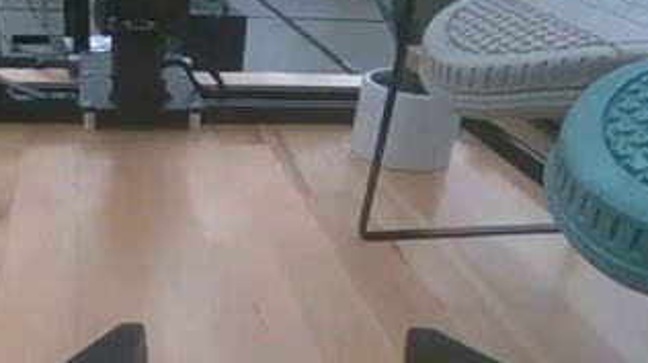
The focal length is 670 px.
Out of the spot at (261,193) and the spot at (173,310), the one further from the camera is the spot at (261,193).
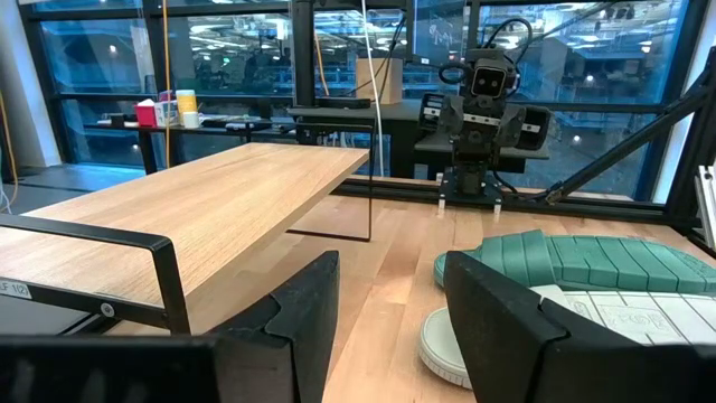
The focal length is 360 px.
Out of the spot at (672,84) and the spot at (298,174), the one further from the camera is the spot at (672,84).
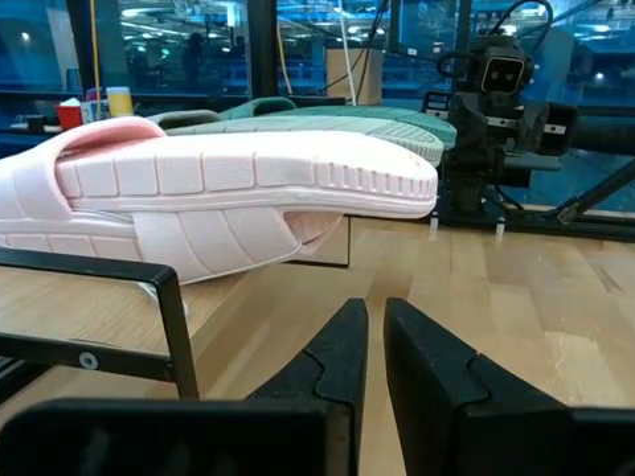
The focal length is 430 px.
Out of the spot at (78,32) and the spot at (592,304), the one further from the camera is the spot at (78,32).
